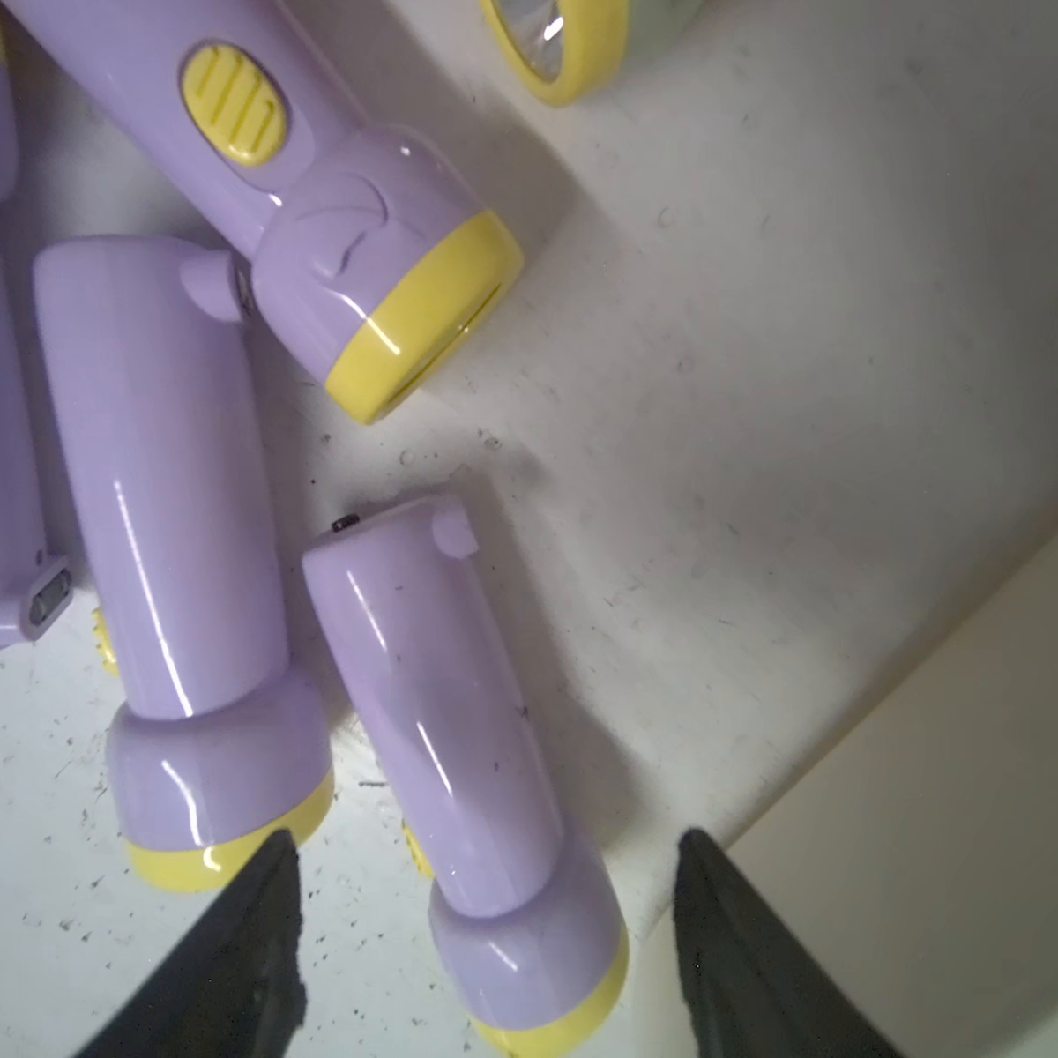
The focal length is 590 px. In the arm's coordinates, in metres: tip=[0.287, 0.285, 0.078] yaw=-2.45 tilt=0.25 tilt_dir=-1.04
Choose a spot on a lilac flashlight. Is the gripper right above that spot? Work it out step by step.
Lilac flashlight: at (453, 714)
Spot straight below the gripper: (485, 743)
Gap right in the picture: about -0.008 m
Gap up in the picture: about 0.006 m
Picture right, in the arm's axes = (cos(yaw), sin(yaw)) = (cos(-2.45), sin(-2.45)) = (-0.770, -0.638)
Picture up, in the arm's axes = (-sin(yaw), cos(yaw)) = (0.638, -0.770)
Move = gap right * picture right + gap up * picture up = -0.008 * (-0.770, -0.638) + 0.006 * (0.638, -0.770) = (0.010, 0.000) m
Goal = tip + move = (0.287, 0.285) + (0.010, 0.000) = (0.297, 0.285) m
Distance to move = sqrt(0.010^2 + 0.000^2) = 0.010 m
Lined up (within 0.02 m)? 0.010 < 0.02, so yes
